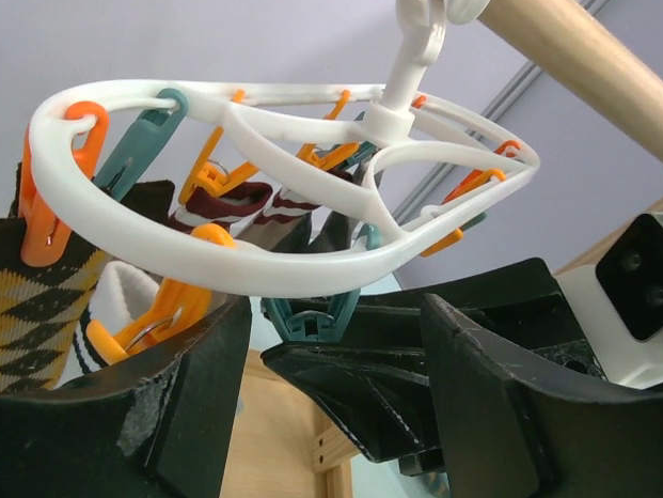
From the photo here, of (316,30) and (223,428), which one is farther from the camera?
(316,30)

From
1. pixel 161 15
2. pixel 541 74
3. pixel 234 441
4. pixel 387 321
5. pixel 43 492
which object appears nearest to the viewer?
pixel 43 492

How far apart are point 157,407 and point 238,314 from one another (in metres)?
0.058

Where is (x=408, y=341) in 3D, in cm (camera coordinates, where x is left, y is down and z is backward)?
(-3.3, 3.9, -17.6)

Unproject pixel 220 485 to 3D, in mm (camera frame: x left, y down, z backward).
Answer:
(30, 65, -113)

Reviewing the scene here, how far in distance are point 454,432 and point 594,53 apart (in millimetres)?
188

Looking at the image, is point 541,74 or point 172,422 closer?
point 172,422

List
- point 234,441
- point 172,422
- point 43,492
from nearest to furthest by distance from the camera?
point 43,492 < point 172,422 < point 234,441

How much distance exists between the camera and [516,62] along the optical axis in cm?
79.2

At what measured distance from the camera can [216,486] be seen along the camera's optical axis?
109 millimetres

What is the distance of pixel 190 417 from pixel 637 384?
0.608 feet

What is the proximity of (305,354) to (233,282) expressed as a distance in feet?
0.202

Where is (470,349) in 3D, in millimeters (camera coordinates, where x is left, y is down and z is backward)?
(-31, 23, -93)

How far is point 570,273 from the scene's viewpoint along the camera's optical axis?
0.689 feet

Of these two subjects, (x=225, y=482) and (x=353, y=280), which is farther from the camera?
(x=225, y=482)

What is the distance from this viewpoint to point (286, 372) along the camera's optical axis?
6.58 inches

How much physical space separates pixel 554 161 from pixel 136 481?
2.859 feet

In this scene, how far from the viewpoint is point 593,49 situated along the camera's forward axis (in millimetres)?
192

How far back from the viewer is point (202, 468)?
9.9 cm

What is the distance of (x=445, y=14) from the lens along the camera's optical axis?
179 millimetres

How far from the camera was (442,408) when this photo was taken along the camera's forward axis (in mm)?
117

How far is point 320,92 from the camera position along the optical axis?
9.56 inches

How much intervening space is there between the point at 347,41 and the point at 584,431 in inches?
25.25
